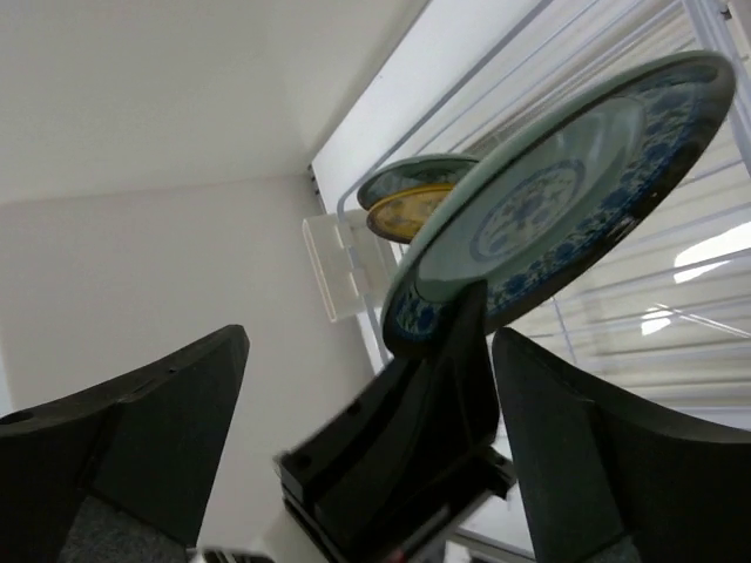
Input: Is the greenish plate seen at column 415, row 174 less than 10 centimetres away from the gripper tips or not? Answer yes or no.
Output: no
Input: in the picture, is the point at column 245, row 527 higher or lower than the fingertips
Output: lower
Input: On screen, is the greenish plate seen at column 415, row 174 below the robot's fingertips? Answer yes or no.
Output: no
